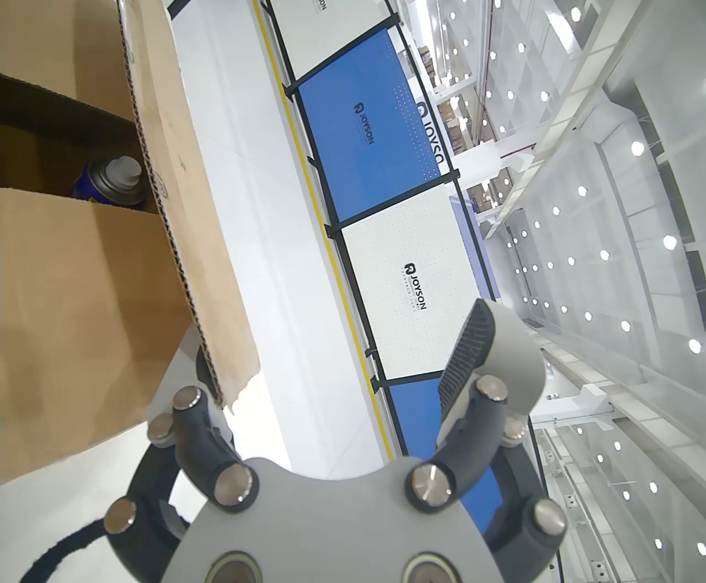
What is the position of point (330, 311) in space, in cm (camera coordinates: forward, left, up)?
(205.8, 6.8, -12.0)

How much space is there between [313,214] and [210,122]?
1034 millimetres

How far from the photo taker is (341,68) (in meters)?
2.328

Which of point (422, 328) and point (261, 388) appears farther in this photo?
point (422, 328)

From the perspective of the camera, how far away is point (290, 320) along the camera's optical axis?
156.7cm

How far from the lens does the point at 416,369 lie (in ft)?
7.484

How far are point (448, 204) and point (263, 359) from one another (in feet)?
6.001

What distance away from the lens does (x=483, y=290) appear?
2022mm

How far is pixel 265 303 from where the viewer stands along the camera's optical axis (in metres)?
1.405

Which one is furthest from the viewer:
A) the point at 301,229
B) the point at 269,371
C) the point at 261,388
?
the point at 301,229

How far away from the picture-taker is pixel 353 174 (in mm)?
2403

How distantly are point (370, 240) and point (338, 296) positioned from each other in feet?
1.969

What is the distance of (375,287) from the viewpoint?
240.4 centimetres

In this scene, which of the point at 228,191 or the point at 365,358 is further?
the point at 365,358

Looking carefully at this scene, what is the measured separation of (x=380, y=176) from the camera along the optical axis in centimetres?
230.6

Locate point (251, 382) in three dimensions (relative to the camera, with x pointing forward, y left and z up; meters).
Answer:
(0.401, 0.129, -0.128)

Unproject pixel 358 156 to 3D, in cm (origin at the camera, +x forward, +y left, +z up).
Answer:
(236.7, -18.3, 128.3)

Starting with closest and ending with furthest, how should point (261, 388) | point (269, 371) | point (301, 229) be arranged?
1. point (261, 388)
2. point (269, 371)
3. point (301, 229)

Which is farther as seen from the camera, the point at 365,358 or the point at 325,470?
the point at 365,358

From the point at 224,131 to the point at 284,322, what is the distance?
1144 mm

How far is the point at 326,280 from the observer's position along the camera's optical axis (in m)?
2.127

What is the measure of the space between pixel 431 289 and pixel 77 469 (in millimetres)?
2225

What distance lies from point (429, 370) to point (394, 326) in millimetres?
468
